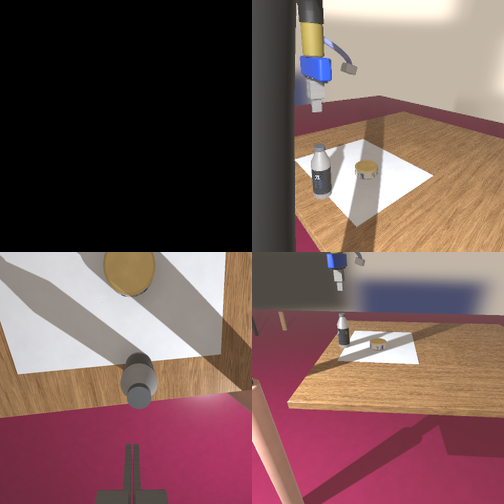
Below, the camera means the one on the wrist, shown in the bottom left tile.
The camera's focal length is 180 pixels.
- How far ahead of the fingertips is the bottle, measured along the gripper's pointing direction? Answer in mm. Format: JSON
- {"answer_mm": 120}
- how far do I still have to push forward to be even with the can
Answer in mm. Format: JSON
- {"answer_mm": 226}
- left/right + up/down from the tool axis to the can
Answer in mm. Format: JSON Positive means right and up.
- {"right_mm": -4, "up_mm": 163}
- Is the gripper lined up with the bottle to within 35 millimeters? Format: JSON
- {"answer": true}
